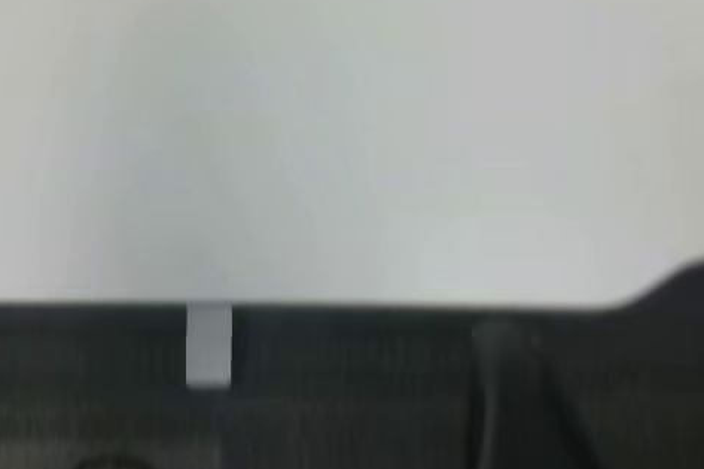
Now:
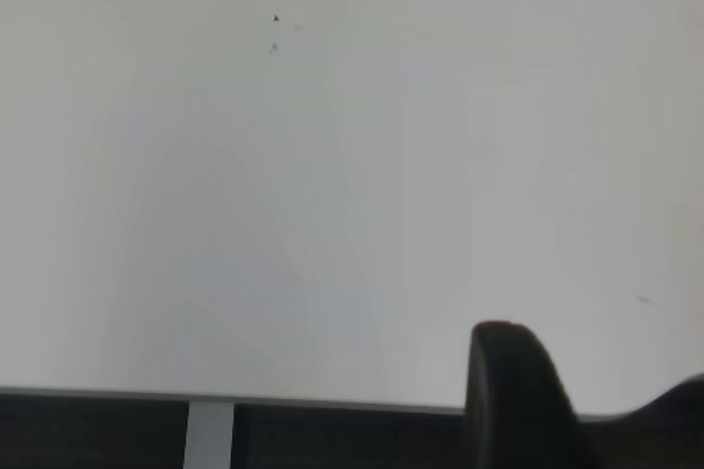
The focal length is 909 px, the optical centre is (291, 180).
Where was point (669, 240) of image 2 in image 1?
[670, 122]
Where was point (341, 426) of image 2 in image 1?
hidden
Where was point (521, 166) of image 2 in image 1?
[519, 49]
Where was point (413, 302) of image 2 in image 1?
[408, 199]
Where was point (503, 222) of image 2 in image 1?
[500, 111]
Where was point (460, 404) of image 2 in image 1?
[457, 299]
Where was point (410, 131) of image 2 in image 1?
[402, 17]
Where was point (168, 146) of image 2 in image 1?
[148, 44]
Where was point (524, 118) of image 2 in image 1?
out of view
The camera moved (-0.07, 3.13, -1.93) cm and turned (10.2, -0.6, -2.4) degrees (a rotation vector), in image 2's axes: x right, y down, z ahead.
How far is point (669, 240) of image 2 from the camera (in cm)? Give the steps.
Match in image 1: (670, 122)
Lens distortion: small
Without the rotation = (670, 122) rotated by (-10.2, 0.6, 2.4) degrees = (682, 301)
Parallax in y = 301 - 240 = 61 px
Pixels from centre = 301 - 180 = 121 px
Depth = (focal length * move down - pixels from centre * move ahead) / parallax = (909 * 3.13 - 121 * (-1.93)) / 61 = (2845.17 - (-233.53)) / 61 = 3078.7 / 61 = 50.5 cm
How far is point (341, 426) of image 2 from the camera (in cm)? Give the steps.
Match in image 1: hidden, so can't triangulate
Depth ~ 126.4 cm
